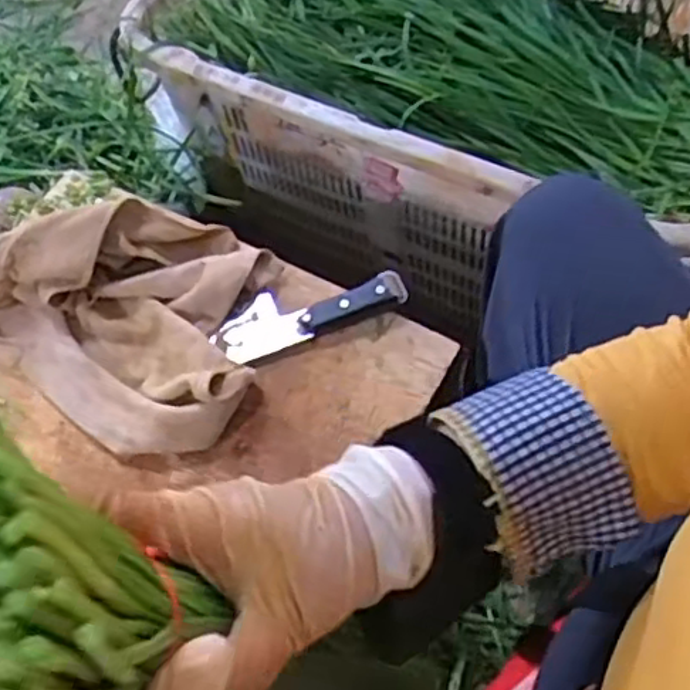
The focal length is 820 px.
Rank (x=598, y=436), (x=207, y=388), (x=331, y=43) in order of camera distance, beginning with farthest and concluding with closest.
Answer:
(x=331, y=43) → (x=207, y=388) → (x=598, y=436)

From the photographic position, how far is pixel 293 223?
1011mm

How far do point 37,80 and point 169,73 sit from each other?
0.28m

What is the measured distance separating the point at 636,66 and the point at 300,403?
0.65 m

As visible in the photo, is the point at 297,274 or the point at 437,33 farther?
the point at 437,33

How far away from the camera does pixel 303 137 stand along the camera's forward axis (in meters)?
0.84

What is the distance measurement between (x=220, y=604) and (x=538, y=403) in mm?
159

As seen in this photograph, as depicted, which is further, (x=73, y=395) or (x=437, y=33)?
(x=437, y=33)

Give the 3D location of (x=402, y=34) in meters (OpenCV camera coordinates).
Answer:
(0.067, -0.360, 0.922)

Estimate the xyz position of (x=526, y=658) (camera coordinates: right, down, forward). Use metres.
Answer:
(0.132, 0.226, 0.619)

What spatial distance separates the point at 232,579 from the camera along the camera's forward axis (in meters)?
0.31

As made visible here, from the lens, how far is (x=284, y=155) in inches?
35.10

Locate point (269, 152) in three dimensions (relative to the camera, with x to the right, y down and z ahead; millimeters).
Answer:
(-85, -216, 902)

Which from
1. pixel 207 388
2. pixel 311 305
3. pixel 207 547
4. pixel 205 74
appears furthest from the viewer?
pixel 205 74

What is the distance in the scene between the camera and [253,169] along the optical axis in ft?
3.12

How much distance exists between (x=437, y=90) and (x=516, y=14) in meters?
0.17

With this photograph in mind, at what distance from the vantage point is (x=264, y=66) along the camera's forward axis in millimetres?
866

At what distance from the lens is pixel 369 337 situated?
2.143 feet

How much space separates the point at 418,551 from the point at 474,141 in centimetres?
60.2

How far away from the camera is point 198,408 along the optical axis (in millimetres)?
590

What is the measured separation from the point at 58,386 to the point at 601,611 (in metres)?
0.41

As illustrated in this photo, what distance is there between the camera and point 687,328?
0.40 metres

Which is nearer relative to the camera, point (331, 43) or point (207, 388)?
point (207, 388)
